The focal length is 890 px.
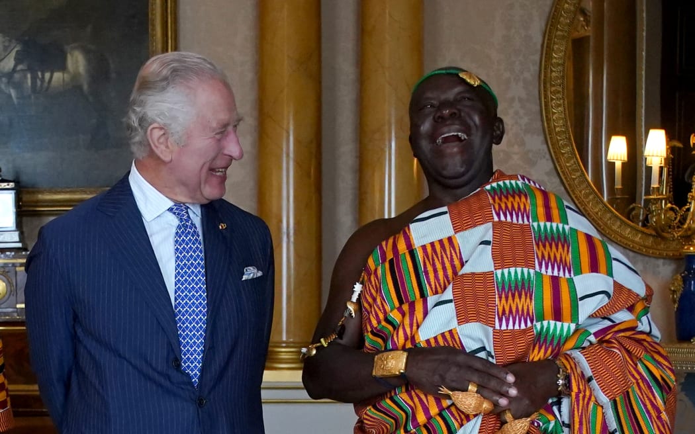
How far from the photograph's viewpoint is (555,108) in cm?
539

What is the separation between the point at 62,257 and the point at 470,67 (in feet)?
12.4

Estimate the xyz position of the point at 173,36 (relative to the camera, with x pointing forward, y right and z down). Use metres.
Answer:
(5.45, -1.06, -1.10)

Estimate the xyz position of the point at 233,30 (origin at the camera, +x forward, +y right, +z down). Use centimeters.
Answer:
(548, -70, -115)

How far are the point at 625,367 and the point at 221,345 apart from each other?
1.01 m

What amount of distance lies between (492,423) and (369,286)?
0.46 metres

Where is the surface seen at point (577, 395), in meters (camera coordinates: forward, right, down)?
(2.14, 0.55, 0.43)

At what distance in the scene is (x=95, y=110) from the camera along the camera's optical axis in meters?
5.50

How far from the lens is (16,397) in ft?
17.0

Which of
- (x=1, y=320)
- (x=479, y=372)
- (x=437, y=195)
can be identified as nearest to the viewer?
(x=479, y=372)

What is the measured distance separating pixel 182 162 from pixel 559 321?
1.02m

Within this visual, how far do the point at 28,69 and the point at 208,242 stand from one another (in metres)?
3.67

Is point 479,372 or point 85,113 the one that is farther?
point 85,113

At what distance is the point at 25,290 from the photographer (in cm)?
233

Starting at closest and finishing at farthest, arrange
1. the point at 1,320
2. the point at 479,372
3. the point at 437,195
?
the point at 479,372, the point at 437,195, the point at 1,320

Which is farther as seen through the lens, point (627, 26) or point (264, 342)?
point (627, 26)

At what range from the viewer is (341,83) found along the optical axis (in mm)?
5508

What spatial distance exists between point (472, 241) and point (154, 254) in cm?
80

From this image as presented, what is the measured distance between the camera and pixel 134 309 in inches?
85.3

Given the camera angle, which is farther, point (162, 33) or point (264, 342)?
point (162, 33)

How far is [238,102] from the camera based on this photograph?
5426mm

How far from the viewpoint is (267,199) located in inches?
201

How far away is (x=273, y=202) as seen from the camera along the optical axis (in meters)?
5.10
